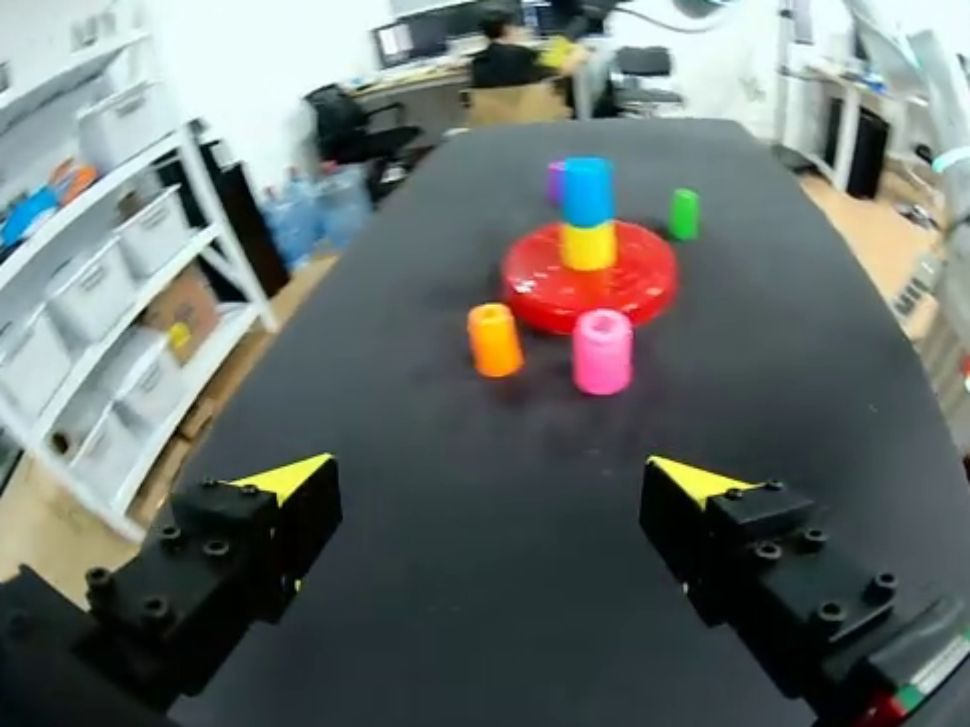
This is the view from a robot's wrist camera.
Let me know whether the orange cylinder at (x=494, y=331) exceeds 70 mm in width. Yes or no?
No

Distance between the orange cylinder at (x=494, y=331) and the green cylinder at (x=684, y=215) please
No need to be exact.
About 270 mm

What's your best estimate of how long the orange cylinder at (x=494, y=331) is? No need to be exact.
About 59 mm

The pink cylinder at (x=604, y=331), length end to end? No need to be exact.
About 64 mm

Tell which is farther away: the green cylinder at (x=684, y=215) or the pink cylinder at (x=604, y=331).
The green cylinder

